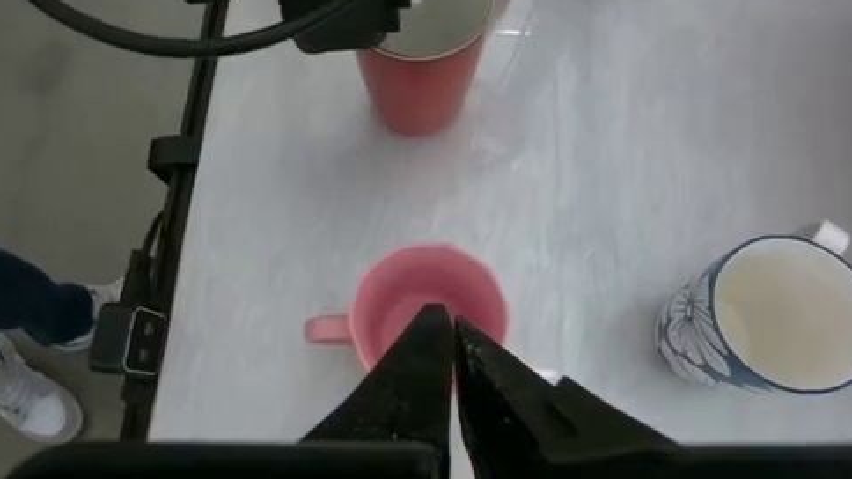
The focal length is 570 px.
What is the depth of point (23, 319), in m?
0.966
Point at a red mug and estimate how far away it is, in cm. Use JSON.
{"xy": [416, 71], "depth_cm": 35.5}
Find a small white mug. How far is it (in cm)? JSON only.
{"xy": [768, 328], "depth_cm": 29.9}
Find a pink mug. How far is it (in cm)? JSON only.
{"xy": [425, 275], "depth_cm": 35.9}
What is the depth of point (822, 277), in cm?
30.4
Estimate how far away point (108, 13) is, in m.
1.559
